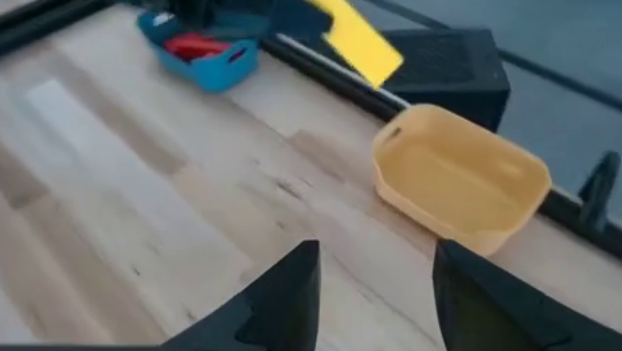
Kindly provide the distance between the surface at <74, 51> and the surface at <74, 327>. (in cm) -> About 44.6 cm.
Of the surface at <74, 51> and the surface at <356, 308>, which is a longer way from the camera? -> The surface at <74, 51>.
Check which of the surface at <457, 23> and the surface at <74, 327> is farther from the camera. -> The surface at <457, 23>.
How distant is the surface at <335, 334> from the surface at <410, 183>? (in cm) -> About 17.7 cm.
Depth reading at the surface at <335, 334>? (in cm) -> About 36.1 cm.
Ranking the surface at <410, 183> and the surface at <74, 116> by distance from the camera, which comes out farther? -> The surface at <74, 116>.
